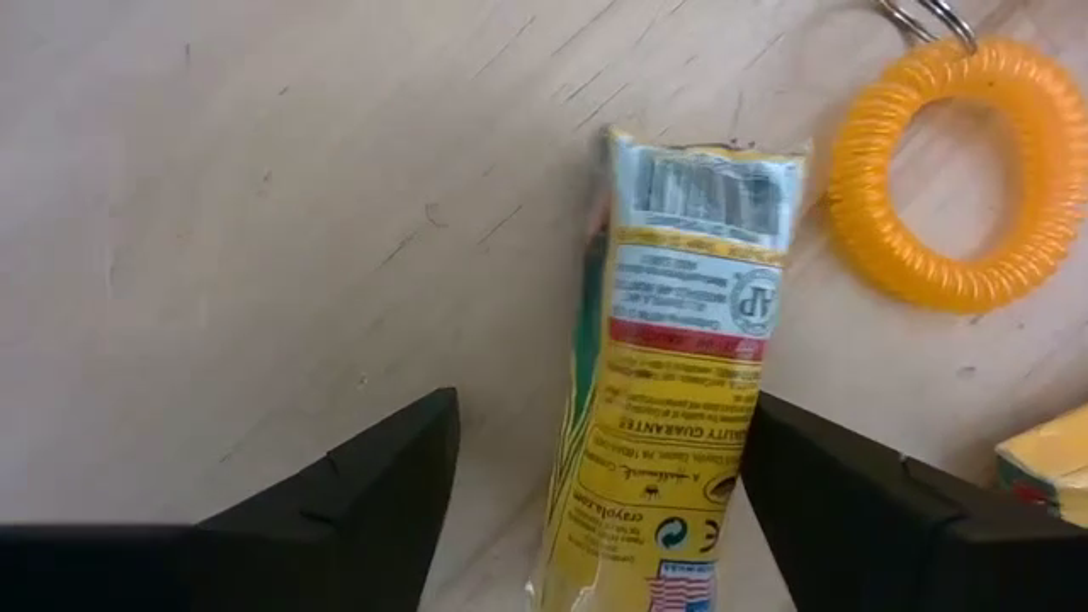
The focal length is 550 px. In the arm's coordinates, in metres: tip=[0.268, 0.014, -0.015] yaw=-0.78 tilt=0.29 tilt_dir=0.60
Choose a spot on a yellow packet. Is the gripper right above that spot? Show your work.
Yellow packet: pixel (670, 391)
Going straight down, the gripper lands at: (599, 407)
Error right in the image: about 0.008 m
Error up in the image: about 0.008 m
Image right, in the arm's axes = (cos(yaw), sin(yaw)) = (cos(-0.78), sin(-0.78)) = (0.711, -0.703)
Image up, in the arm's axes = (-sin(yaw), cos(yaw)) = (0.703, 0.711)
Move = error right * image right + error up * image up = 0.008 * (0.711, -0.703) + 0.008 * (0.703, 0.711) = (0.011, 0.000) m
New position = tip + move = (0.268, 0.014) + (0.011, 0.000) = (0.279, 0.014) m
Length of the move = sqrt(0.011^2 + 0.000^2) = 0.011 m
Lined up (within 0.02 m)? 0.011 < 0.02, so yes
